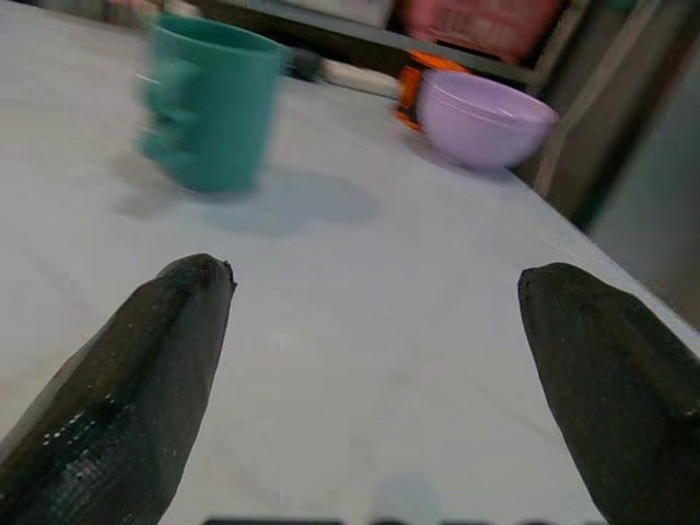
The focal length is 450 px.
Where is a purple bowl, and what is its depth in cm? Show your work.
Pixel: (482, 137)
Opposite edges: (419, 104), (541, 143)
Apparent span = √((541 − 419)² + (143 − 104)²) = 128 px
Actual span ≈ 14.1 cm
Depth = focal length × actual span ÷ apparent span = 450 × 14.1 ÷ 128 = 49.6 cm
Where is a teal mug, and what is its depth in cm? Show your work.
Pixel: (210, 82)
Opposite edges: (143, 91), (269, 120)
Apparent span = √((269 − 143)² + (120 − 91)²) = 129 px
Actual span ≈ 7.4 cm
Depth = focal length × actual span ÷ apparent span = 450 × 7.4 ÷ 129 = 25.8 cm
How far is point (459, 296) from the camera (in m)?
0.269
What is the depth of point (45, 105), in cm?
35.7
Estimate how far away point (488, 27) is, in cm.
74.8
